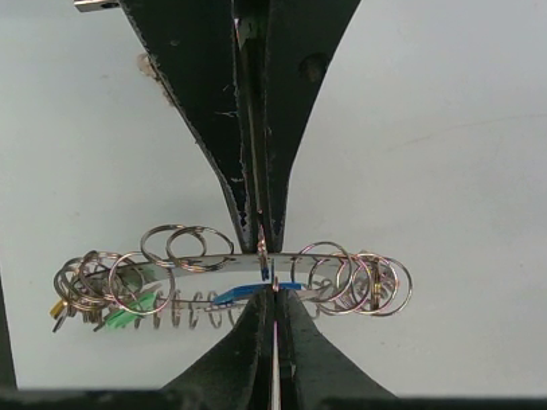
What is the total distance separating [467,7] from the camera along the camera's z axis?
2.020 ft

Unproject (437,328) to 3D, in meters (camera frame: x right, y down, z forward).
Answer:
(0.150, 0.113, 0.471)

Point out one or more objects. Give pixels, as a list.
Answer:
- green tag (122,313)
- blue-tagged key (238,295)
- keyring (196,265)

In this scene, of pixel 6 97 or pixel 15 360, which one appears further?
pixel 6 97

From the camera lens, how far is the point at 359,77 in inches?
20.88

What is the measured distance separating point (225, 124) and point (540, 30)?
2.086ft

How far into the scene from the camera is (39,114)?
411 mm

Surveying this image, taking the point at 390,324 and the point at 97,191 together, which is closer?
the point at 97,191

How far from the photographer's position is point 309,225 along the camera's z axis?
1.510 ft

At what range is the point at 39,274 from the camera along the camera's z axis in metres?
0.373

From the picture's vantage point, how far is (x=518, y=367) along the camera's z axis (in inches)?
19.16

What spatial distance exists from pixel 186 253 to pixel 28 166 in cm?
13.4

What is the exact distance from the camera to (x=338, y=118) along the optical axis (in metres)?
0.506

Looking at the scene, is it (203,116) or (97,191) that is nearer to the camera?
(203,116)

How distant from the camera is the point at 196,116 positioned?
0.142 metres

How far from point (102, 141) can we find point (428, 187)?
0.305 metres

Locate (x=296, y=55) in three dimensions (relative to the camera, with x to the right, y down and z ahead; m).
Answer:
(0.006, -0.036, 0.131)

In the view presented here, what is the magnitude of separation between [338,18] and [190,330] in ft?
1.035
